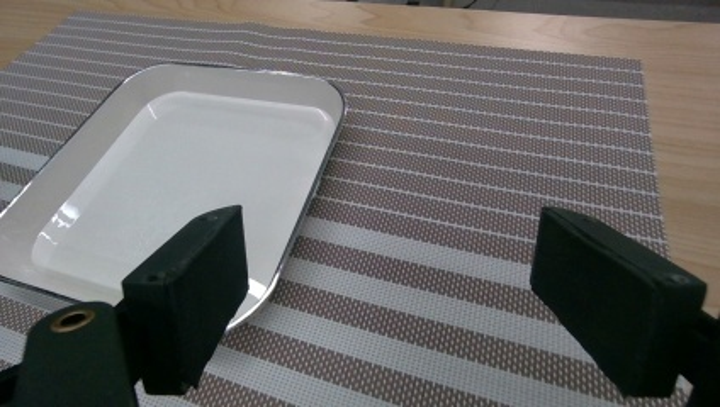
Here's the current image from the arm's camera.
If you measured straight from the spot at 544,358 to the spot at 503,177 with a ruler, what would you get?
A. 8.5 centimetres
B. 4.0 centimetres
A
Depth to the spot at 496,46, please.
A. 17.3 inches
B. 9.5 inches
B
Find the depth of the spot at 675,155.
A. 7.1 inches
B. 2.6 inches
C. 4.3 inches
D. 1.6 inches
A
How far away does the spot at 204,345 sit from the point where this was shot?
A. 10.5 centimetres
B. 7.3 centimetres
B
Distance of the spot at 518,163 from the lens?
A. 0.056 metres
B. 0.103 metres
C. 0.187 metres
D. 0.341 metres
C
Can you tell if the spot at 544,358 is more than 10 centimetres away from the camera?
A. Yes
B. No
A
